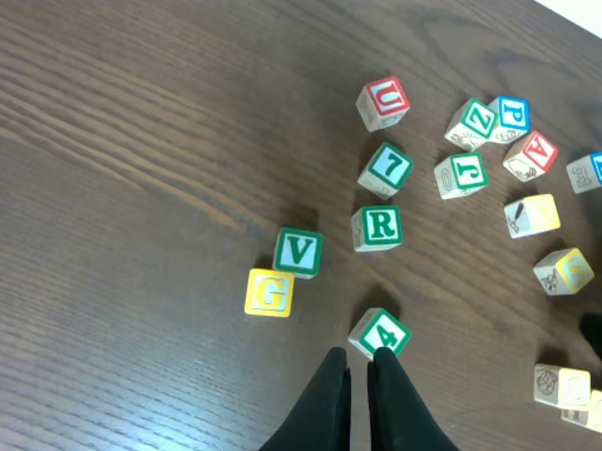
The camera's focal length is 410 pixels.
More than 56mm wide: is that true of the yellow-faced cube at (269, 298)?
Options: Yes | No
Answer:
No
I'm curious how wide the green-framed cube at (299, 243) is.
Options: 16mm | 32mm
Answer:
32mm
